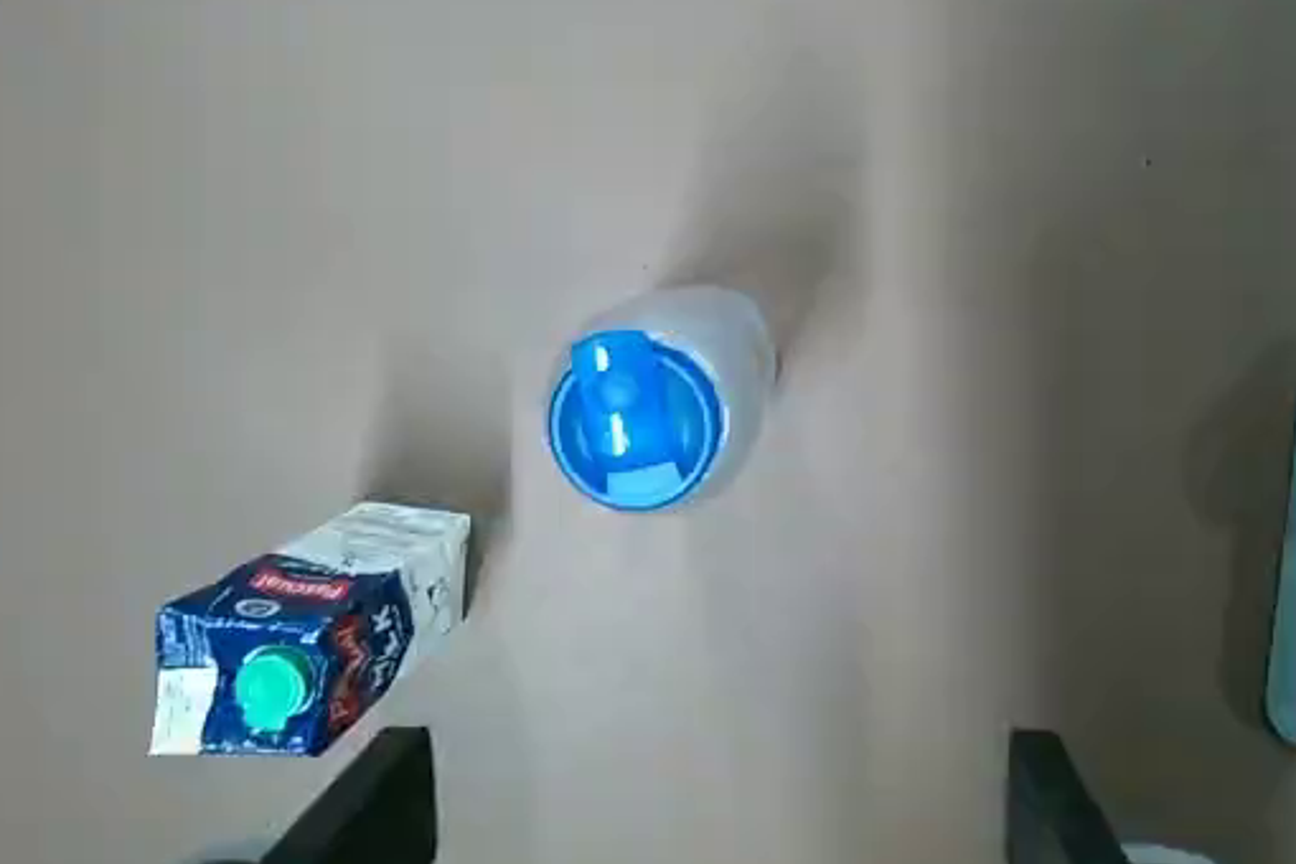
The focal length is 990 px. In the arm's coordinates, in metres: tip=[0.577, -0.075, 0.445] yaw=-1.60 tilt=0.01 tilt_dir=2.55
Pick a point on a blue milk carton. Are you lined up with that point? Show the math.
Blue milk carton: at (275, 654)
Where the gripper would land: (783, 407)
Error right in the image ≈ -0.220 m
Error up in the image ≈ -0.086 m
Image right, in the arm's axes = (cos(yaw), sin(yaw)) = (cos(-1.60), sin(-1.60)) = (-0.029, -1.000)
Image up, in the arm's axes = (-sin(yaw), cos(yaw)) = (1.000, -0.029)
Move = error right × image right + error up × image up = -0.220 × (-0.029, -1.000) + (-0.086) × (1.000, -0.029) = (-0.080, 0.222) m
New position = tip + move = (0.577, -0.075) + (-0.080, 0.222) = (0.497, 0.147) m
Distance to move = √((-0.080)² + 0.222²) = 0.236 m
Lined up (within 0.02 m)? 0.236 ≥ 0.02, so no
